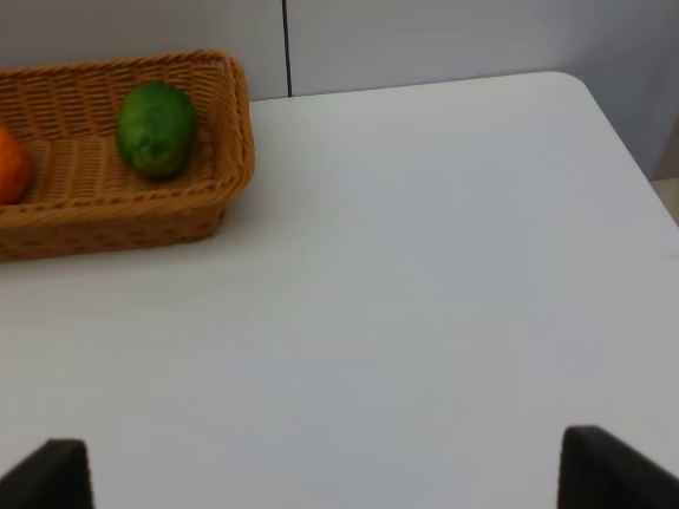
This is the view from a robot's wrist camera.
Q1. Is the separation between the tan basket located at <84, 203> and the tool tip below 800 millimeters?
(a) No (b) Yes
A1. b

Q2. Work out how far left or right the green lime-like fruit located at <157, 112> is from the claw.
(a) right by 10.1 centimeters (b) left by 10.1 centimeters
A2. b

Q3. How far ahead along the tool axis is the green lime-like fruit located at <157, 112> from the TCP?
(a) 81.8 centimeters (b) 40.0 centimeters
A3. b

